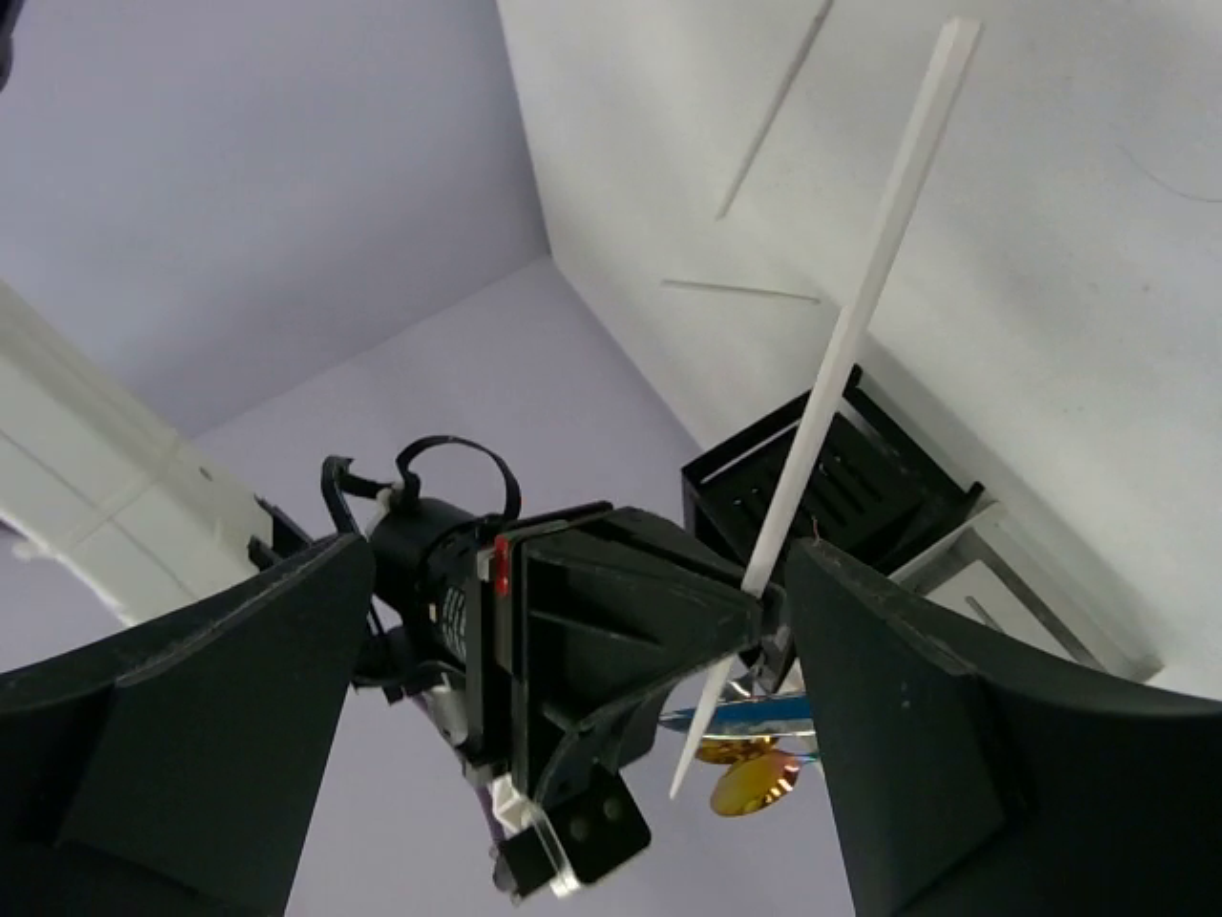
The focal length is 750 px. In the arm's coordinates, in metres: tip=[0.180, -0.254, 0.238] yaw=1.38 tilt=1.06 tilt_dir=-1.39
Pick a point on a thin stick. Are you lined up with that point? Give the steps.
Thin stick: pixel (795, 71)
Spot straight below the gripper: right of the image
Offset right in the image ≈ -0.186 m
Offset up in the image ≈ -0.125 m
Image right, in the arm's axes = (cos(yaw), sin(yaw)) = (cos(1.38), sin(1.38)) = (0.190, 0.982)
Image up, in the arm's axes = (-sin(yaw), cos(yaw)) = (-0.982, 0.190)
Move = offset right * image right + offset up * image up = -0.186 * (0.190, 0.982) + (-0.125) * (-0.982, 0.190) = (0.087, -0.206) m
Goal = tip + move = (0.180, -0.254) + (0.087, -0.206) = (0.267, -0.460) m
Distance to move = sqrt(0.087^2 + (-0.206)^2) = 0.224 m
Lined up (within 0.02 m)? 0.224 >= 0.02, so no
